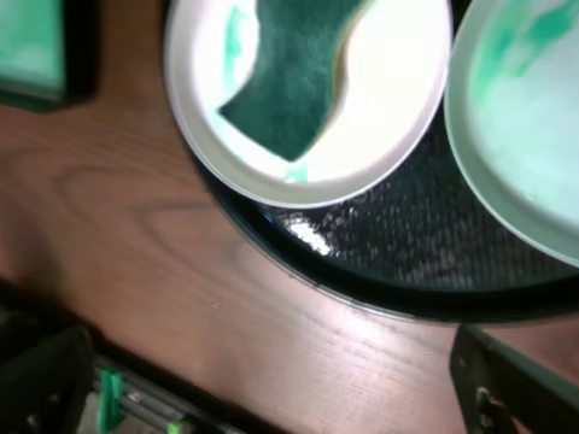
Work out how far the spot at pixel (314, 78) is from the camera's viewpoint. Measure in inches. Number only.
9.1
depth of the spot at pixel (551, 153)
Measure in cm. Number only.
21.8
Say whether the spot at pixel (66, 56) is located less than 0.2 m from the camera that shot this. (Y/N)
N
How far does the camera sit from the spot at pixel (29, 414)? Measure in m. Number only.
0.069
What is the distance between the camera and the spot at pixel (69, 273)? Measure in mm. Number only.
421
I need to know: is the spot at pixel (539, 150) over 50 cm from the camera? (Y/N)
N
